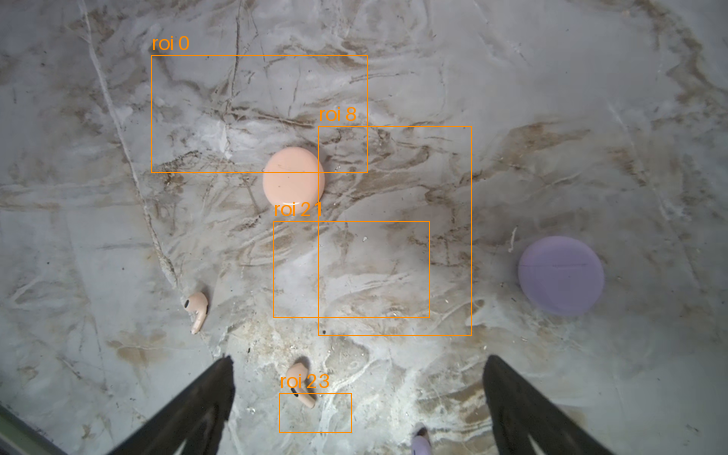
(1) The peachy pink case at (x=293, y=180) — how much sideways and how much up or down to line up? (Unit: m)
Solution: 0.048 to the left, 0.028 up
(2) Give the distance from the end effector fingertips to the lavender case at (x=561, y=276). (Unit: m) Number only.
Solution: 0.154
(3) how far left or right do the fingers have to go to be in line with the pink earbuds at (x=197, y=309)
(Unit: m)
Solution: 0.130 to the left
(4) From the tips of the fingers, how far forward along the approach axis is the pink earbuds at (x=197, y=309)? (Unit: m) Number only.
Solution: 0.098
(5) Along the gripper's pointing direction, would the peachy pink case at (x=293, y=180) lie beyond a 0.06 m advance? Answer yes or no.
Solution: yes
